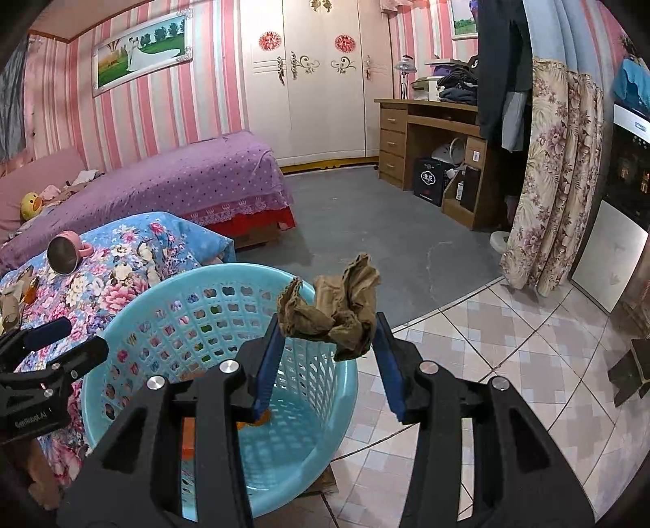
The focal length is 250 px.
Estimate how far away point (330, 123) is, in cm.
226.4
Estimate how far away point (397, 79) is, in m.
2.185
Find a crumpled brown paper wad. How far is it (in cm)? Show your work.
Pixel: (337, 309)
Opposite edges: (284, 335), (376, 299)
Span in pixels = sqrt((376 - 284)^2 + (335 - 299)^2) = 99 px
Physical span: about 4.3 cm
Depth = focal length * physical span / span in pixels = 250 * 4.3 / 99 = 10.9 cm
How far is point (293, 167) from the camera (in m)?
2.392
